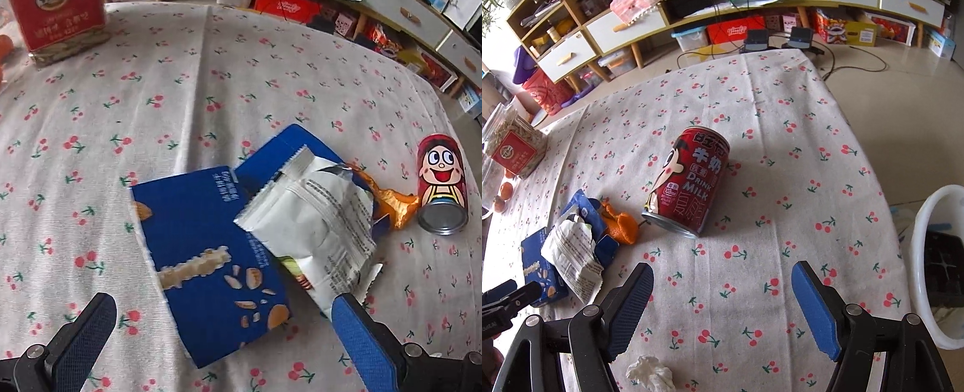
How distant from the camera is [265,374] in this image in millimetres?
119

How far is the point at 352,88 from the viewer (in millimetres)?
239

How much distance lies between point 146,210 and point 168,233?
0.01 m

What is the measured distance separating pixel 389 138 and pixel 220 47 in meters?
0.18

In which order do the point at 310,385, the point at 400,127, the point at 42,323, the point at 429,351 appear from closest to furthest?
the point at 42,323 < the point at 310,385 < the point at 429,351 < the point at 400,127

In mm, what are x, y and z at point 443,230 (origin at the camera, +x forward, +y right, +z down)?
(180, 183, 25)

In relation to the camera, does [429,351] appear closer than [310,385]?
No

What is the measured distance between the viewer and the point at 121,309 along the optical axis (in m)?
0.12

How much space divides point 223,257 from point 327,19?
35.91 inches

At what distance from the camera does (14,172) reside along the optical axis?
5.12 inches

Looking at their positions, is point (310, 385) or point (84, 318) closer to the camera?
point (84, 318)

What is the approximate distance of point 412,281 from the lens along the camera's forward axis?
0.537ft

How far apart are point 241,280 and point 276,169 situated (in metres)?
0.07

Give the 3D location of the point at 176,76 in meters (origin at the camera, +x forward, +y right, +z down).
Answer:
(0.188, -0.050, -0.097)

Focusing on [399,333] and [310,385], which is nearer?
[310,385]

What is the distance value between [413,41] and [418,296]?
1285 millimetres

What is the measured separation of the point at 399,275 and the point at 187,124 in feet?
0.62

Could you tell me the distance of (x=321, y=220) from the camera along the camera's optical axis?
0.426 ft

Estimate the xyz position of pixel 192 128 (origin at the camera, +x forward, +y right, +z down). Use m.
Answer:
(0.167, -0.032, -0.046)

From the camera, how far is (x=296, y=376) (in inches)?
4.77

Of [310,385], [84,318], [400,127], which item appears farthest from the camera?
[400,127]

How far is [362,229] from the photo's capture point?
0.458ft

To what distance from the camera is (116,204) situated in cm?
13.8
